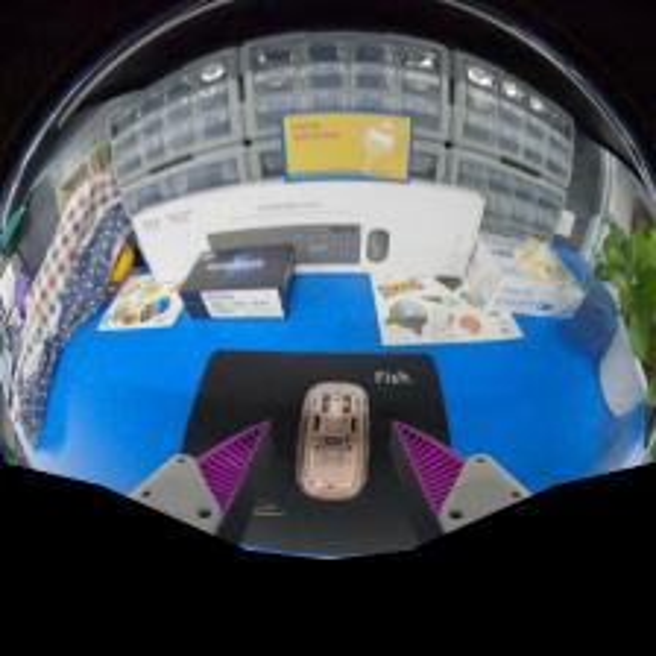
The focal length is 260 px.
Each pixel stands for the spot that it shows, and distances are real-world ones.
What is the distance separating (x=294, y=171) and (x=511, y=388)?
364 mm

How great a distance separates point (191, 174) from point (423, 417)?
0.464 m

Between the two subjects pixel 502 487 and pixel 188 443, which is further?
pixel 188 443

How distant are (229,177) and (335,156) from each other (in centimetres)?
17.6

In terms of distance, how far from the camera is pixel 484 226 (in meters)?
0.370

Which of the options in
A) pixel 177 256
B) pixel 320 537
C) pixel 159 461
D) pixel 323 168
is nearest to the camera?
pixel 320 537

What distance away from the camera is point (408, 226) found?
31.6cm

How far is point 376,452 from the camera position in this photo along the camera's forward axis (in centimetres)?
20.8

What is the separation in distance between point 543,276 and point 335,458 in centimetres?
37.0

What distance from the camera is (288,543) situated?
0.152 meters

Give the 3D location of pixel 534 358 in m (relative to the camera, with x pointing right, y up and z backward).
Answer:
(0.280, -0.043, -0.261)

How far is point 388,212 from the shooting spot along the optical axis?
303mm

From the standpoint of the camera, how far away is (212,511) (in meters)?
0.066

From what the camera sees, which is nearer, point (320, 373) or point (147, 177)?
point (320, 373)

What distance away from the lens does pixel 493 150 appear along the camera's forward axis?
25.8 centimetres

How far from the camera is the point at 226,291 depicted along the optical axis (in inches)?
11.41

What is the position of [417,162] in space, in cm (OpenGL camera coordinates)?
(12.9, 23.9, -30.0)

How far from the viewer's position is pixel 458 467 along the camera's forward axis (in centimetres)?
9.2

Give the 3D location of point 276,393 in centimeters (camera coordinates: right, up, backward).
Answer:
(-5.3, -6.8, -25.2)

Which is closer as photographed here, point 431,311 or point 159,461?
point 159,461

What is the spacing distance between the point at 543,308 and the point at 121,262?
2.587 feet

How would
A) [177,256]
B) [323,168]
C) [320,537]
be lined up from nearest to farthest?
[320,537] < [323,168] < [177,256]

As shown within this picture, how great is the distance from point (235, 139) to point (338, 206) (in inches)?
7.50
